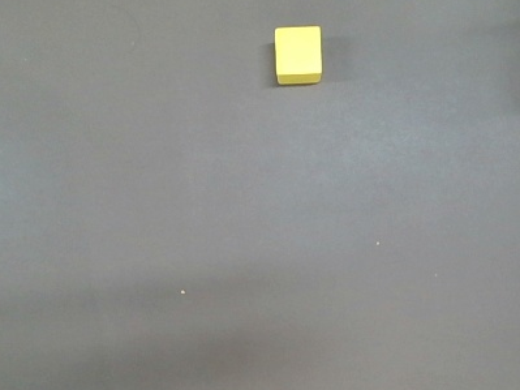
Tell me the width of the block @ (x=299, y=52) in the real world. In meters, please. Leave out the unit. 0.052
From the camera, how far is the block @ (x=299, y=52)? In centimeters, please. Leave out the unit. 54.2
